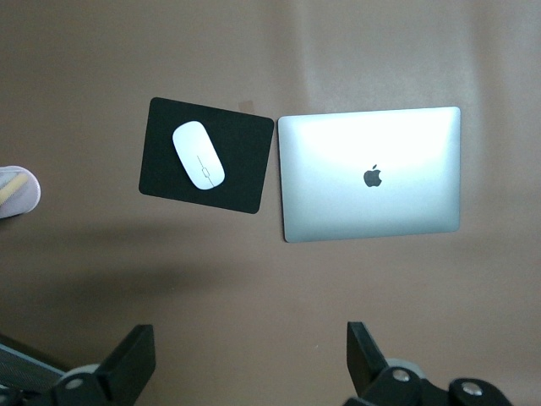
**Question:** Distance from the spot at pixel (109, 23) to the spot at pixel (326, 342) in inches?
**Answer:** around 25.6 in

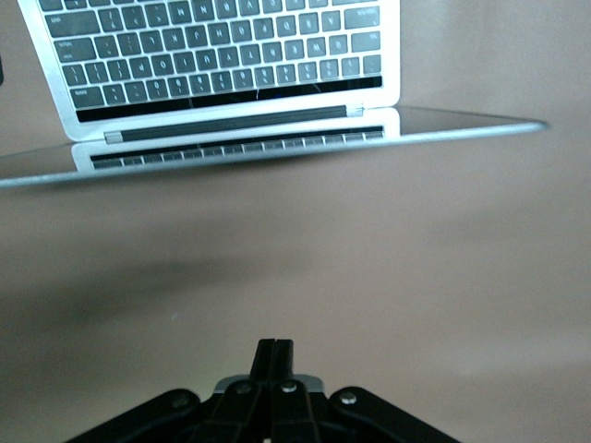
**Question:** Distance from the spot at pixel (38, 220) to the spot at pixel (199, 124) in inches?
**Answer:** around 7.5 in

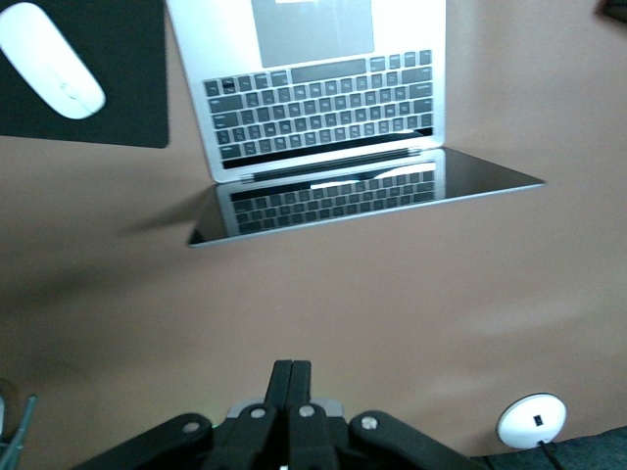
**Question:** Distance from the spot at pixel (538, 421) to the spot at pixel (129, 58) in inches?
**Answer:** around 36.5 in

